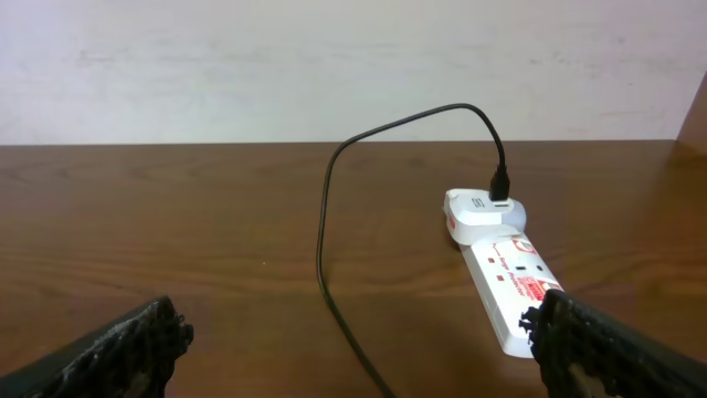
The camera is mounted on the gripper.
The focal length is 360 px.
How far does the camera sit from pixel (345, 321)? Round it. ~29 cm
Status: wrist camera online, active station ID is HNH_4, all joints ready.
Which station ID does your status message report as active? HNH_4
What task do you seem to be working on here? Handling a plugged-in charger and power strip
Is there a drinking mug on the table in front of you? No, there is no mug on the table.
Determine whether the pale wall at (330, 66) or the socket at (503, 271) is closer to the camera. the socket
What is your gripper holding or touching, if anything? Your gripper doesn't appear to be holding anything; its jaws are apart.
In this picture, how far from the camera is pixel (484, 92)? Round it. ~57 cm
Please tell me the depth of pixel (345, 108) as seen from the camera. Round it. ~59 cm
